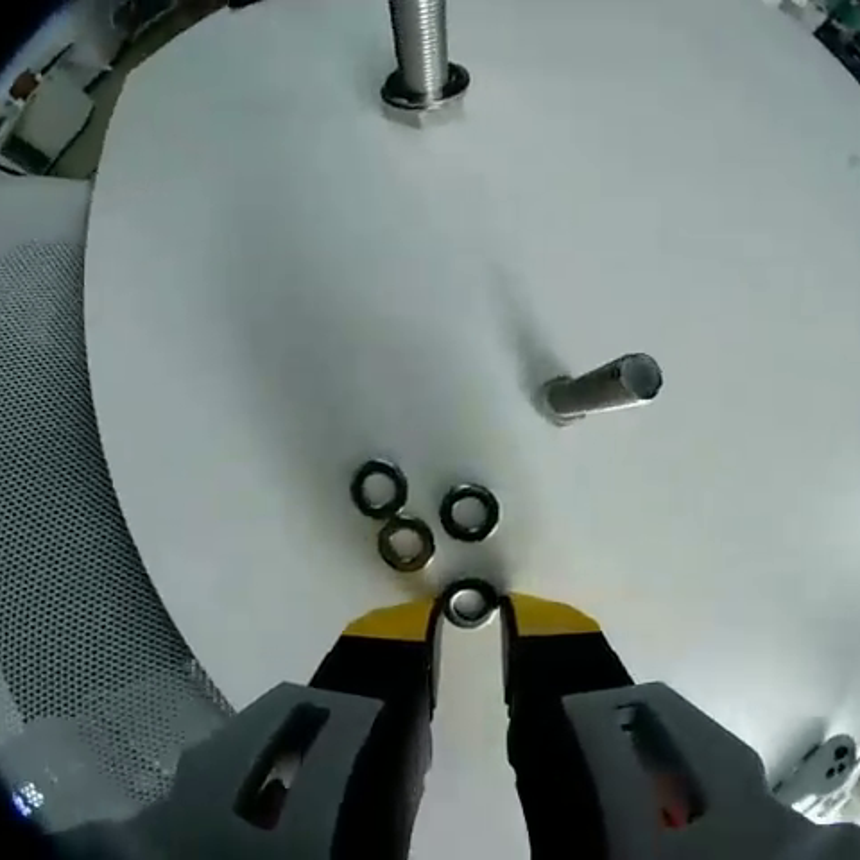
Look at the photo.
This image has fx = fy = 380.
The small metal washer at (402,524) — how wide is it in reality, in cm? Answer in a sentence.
It's about 1.8 cm across.
